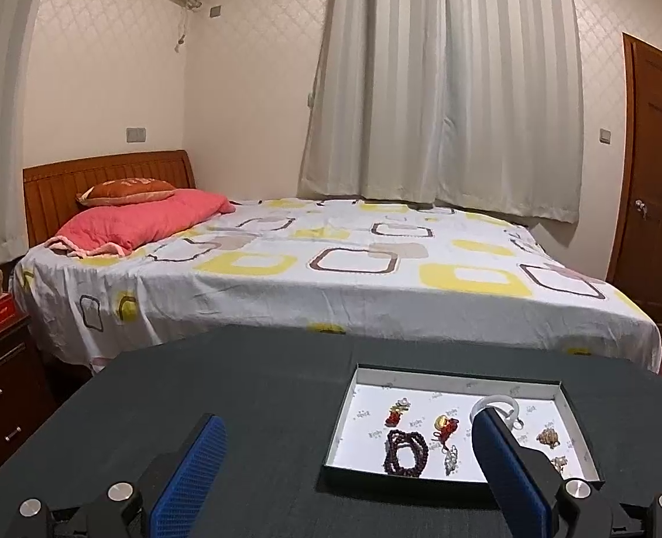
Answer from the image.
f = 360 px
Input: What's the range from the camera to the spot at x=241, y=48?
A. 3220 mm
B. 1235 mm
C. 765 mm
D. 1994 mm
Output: D
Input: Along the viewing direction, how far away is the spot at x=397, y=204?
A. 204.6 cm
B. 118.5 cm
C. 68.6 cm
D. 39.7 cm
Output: A
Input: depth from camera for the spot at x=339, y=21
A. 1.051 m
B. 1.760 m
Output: B
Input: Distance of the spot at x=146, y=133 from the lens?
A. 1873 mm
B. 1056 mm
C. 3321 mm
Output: A
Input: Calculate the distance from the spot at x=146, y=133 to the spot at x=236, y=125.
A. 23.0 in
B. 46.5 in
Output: A
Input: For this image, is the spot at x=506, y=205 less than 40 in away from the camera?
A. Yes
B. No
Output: B
